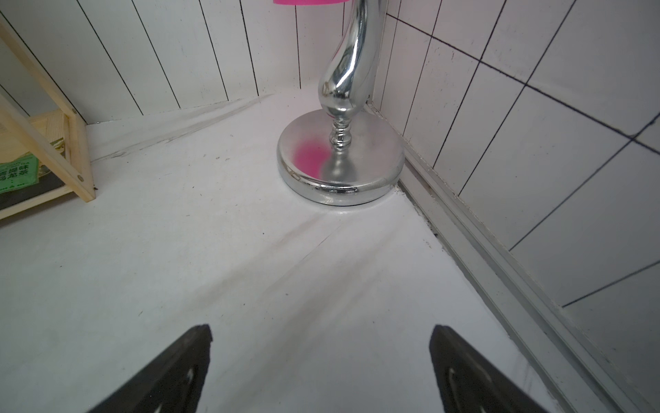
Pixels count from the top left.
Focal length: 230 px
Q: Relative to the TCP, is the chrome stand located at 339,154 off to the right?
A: yes
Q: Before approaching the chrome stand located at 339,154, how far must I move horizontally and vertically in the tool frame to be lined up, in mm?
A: right: 19 mm; up: 20 mm
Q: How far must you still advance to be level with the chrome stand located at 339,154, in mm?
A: 199 mm
